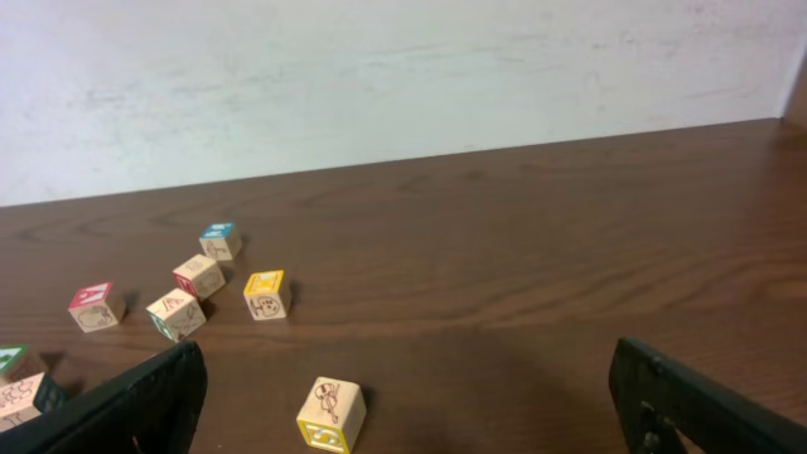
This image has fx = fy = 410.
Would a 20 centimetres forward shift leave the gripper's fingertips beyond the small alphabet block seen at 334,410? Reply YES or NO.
YES
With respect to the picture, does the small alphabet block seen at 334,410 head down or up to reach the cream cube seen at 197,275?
up
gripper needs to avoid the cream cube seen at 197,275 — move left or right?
right
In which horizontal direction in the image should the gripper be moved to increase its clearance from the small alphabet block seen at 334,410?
right
